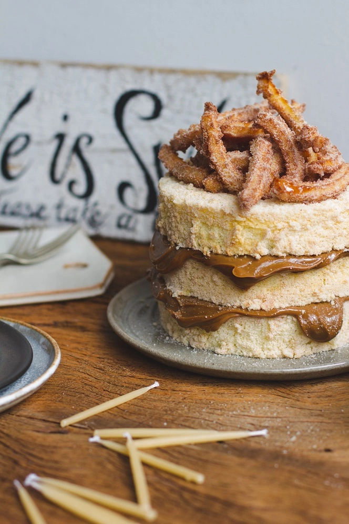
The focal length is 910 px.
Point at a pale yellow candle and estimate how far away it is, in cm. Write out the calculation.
Position in the image: (195, 439)
Edge pixels: (134, 444), (267, 431)
Apparent span = √((267 − 134)² + (444 − 431)²) = 134 px
Actual span ≈ 8.3 cm
Depth = focal length × actual span ÷ apparent span = 910 × 8.3 ÷ 134 = 56.4 cm
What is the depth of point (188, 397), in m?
0.62
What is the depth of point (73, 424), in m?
0.59
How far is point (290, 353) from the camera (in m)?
0.64
